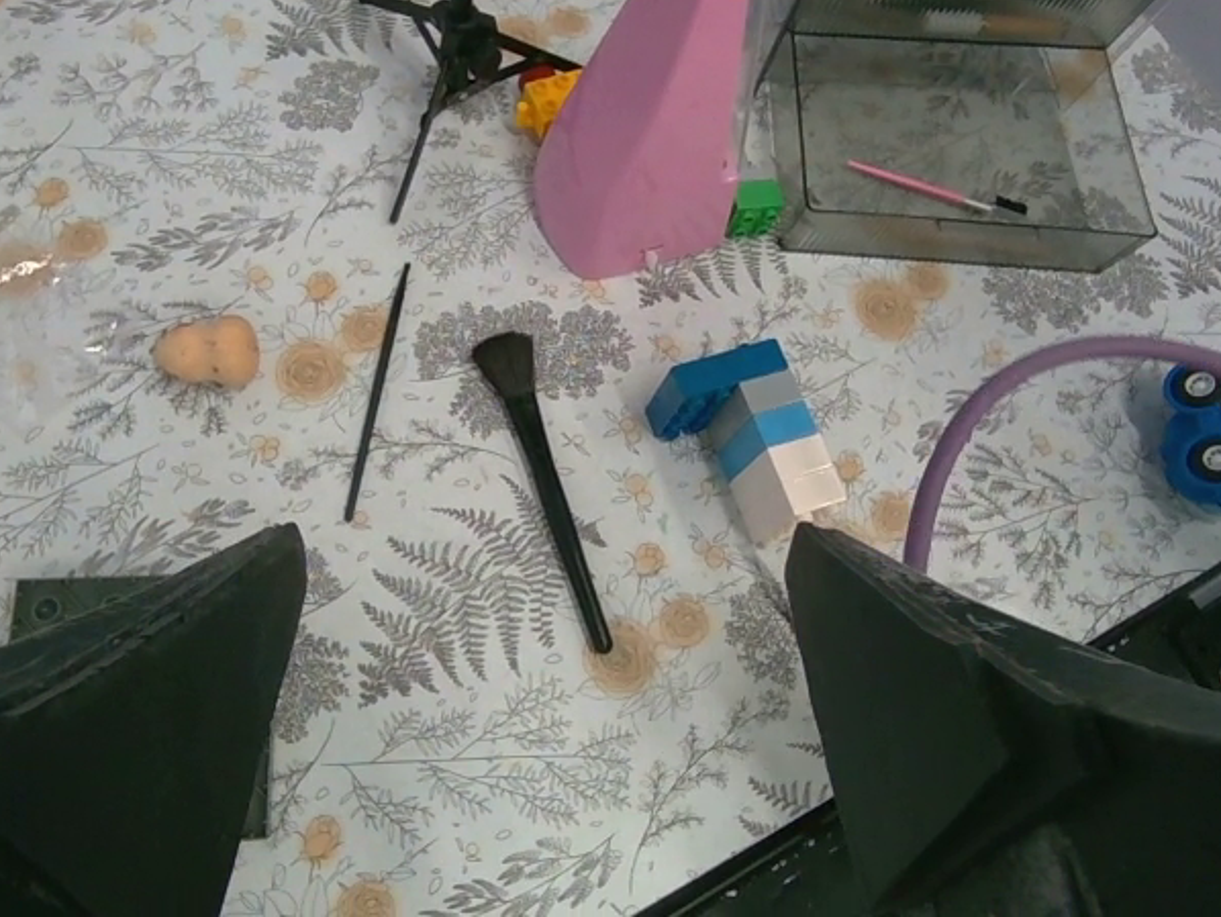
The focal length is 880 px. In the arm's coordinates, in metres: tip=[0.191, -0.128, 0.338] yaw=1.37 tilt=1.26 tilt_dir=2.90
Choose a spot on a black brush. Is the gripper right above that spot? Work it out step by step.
Black brush: pixel (503, 356)
Where the gripper would land: (461, 708)
Offset right in the picture ≈ 0.016 m
Offset up in the picture ≈ 0.194 m
Picture right, in the arm's axes = (cos(yaw), sin(yaw)) = (cos(1.37), sin(1.37)) = (0.199, 0.980)
Picture up, in the arm's axes = (-sin(yaw), cos(yaw)) = (-0.980, 0.199)
Move = offset right × picture right + offset up × picture up = 0.016 × (0.199, 0.980) + 0.194 × (-0.980, 0.199) = (-0.187, 0.054) m
New position = tip + move = (0.191, -0.128) + (-0.187, 0.054) = (0.004, -0.074) m
Distance to move = √((-0.187)² + 0.054²) = 0.195 m
Lined up (within 0.02 m)? 0.195 ≥ 0.02, so no
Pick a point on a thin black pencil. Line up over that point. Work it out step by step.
Thin black pencil: pixel (378, 384)
Where the gripper would land: (461, 708)
Offset right in the picture ≈ -0.055 m
Offset up in the picture ≈ 0.179 m
Picture right, in the arm's axes = (cos(yaw), sin(yaw)) = (cos(1.37), sin(1.37)) = (0.199, 0.980)
Picture up, in the arm's axes = (-sin(yaw), cos(yaw)) = (-0.980, 0.199)
Move = offset right × picture right + offset up × picture up = -0.055 × (0.199, 0.980) + 0.179 × (-0.980, 0.199) = (-0.186, -0.018) m
New position = tip + move = (0.191, -0.128) + (-0.186, -0.018) = (0.005, -0.146) m
Distance to move = √((-0.186)² + (-0.018)²) = 0.187 m
Lined up before the move (within 0.02 m)? 0.187 ≥ 0.02, so no
